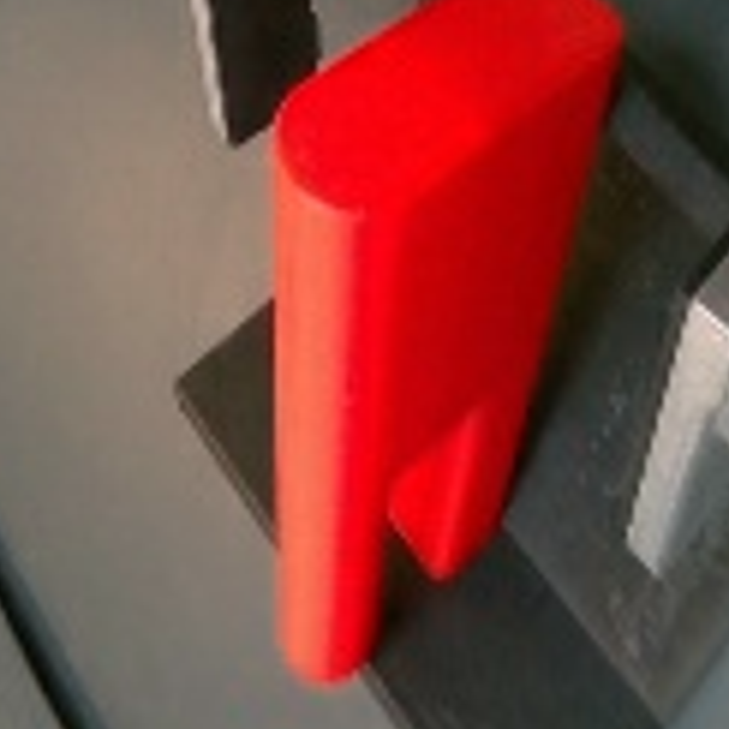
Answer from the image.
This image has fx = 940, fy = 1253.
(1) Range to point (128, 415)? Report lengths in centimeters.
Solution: approximately 29.0 cm
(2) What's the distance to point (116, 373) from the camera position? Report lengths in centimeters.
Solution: approximately 29.3 cm
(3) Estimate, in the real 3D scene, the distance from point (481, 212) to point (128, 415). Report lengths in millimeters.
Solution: approximately 189 mm
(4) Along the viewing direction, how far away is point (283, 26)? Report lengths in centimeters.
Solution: approximately 16.4 cm
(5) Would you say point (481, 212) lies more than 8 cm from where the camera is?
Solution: yes
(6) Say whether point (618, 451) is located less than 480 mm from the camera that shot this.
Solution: yes
